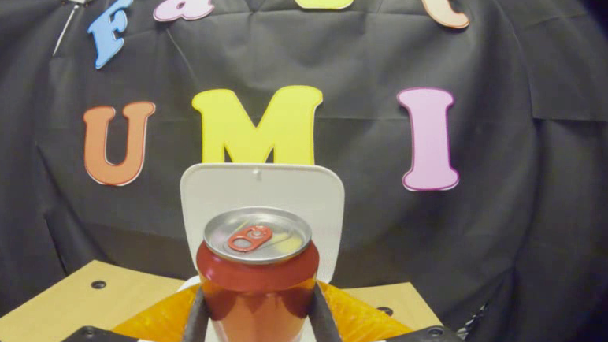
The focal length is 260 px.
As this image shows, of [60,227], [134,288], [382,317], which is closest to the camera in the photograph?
[382,317]

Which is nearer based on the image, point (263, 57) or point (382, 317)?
point (382, 317)

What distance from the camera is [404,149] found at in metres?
0.62

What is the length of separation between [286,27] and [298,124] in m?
0.33

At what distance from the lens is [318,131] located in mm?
634

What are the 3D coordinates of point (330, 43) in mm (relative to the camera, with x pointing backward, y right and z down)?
(-615, 86, -396)

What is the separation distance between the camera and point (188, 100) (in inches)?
24.70

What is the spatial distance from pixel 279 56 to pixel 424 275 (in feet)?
2.79

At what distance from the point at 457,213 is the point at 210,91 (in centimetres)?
80.6

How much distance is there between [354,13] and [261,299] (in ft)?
2.60

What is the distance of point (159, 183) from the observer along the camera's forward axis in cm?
64.2

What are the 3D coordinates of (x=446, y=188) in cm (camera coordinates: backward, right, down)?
(-60.9, 39.2, 5.3)

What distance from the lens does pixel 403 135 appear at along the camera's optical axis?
2.022 feet

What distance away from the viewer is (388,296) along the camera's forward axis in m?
0.64

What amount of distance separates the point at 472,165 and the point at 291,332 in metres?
0.71

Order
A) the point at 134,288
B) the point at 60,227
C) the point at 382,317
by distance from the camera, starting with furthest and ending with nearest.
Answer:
1. the point at 60,227
2. the point at 134,288
3. the point at 382,317

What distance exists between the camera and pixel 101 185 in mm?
633

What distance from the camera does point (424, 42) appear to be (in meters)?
0.58

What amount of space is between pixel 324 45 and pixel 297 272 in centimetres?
67.8

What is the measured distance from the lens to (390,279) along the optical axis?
68.4cm

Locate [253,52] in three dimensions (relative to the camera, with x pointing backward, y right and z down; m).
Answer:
(-0.616, -0.128, -0.373)

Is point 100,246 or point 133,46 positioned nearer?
point 133,46

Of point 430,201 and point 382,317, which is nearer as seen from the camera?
point 382,317
